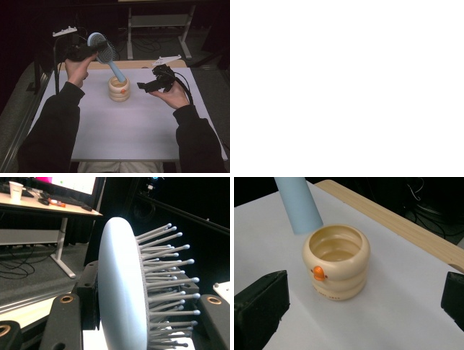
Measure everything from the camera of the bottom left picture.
straight-line distance the brush at column 122, row 296 to the paper cup at column 16, row 190: 118.1 cm
sensor-to-pixel column 212, row 218 distance: 107.9 cm
estimated 3D distance, pixel column 147, row 185 to pixel column 205, row 268: 82.9 cm
farther of the paper cup at column 16, row 190 and the brush at column 122, row 296: the paper cup
range pixel column 212, row 218 to pixel column 42, row 262: 168.7 cm
pixel column 207, row 263 z-depth: 112.4 cm
distance between pixel column 207, row 263 and pixel column 39, row 257: 172.4 cm
pixel column 205, row 268 depth: 114.1 cm
